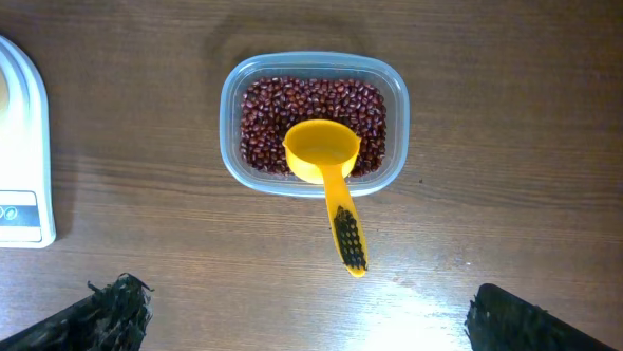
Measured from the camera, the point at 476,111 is 14.3 inches away.
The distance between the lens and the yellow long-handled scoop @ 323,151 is 11.5 inches.
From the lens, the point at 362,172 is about 12.6 inches away.
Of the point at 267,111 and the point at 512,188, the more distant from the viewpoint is the point at 512,188.
